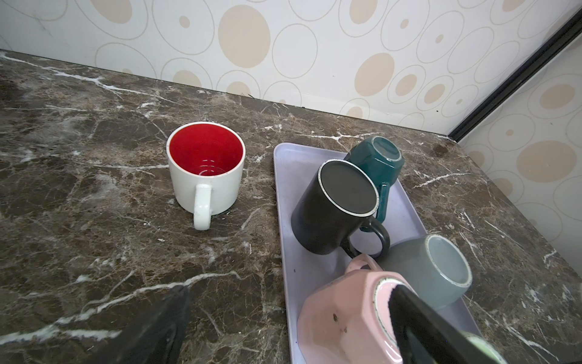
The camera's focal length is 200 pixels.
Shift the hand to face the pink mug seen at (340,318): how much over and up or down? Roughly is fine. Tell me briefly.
Translate 2 in right and 3 in down.
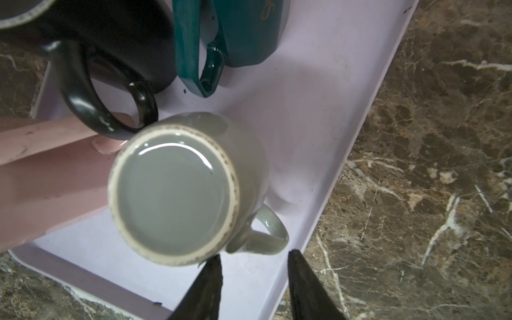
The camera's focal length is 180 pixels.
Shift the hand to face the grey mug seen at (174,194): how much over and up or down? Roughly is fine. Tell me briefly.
Translate 1 in left and 2 in up.
